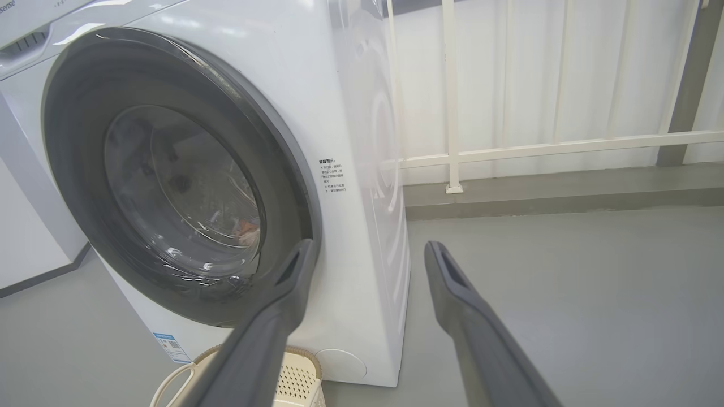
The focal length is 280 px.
Depth reading at the surface at [585, 128]? Answer in millimetres. 1056 millimetres
i need the depth for the surface at [71, 173]
Answer in millimetres. 433 millimetres
Is the surface at [421, 129] more in the foreground than the surface at [358, 199]? no
Depth reading at the surface at [512, 45]? Answer in millimetres. 995 millimetres
Find the distance between the surface at [164, 183] and the camera. Answer in millimetres. 537 millimetres
How far off is the surface at [71, 173] from the surface at [585, 128]? Answer in millimetres. 1515 millimetres
Is the surface at [62, 154] in excess of 180 millimetres from the lens? yes
